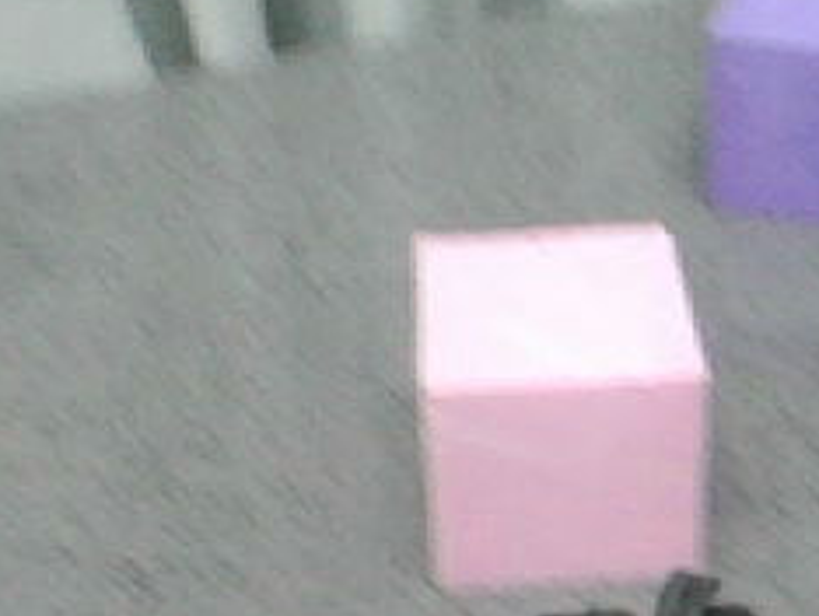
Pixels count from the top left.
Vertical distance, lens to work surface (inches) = 11.2
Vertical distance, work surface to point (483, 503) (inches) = 1.1
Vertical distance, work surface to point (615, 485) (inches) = 1.2
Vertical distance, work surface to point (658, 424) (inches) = 1.8
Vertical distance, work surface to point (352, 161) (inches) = 0.0
